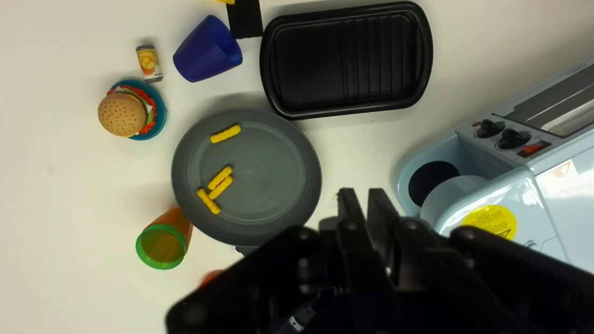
[request] At what distance from the camera does the black tray at (x=343, y=60) appear?
(A) 198.8 in
(B) 20.8 in
(C) 93.7 in
(D) 44.1 in
[reply] B
[request] Is the separation between the red switch at (x=533, y=149) and the camera under 7 in?
(A) No
(B) Yes
[reply] A
[request] Can you tell if the surface at (x=287, y=197) is more than 10 in away from the camera?
(A) Yes
(B) No
[reply] A
[request] Is the separation between the surface at (x=531, y=29) and the camera under 10 in?
(A) No
(B) Yes
[reply] A
[request] What is the distance between the camera and the surface at (x=358, y=148)?
(A) 23.0 in
(B) 38.8 in
(C) 8.1 in
(D) 13.6 in
[reply] A
[request] Which is nearer to the camera, would you say: the surface at (x=510, y=135) or the surface at (x=236, y=34)?
(A) the surface at (x=236, y=34)
(B) the surface at (x=510, y=135)
[reply] B
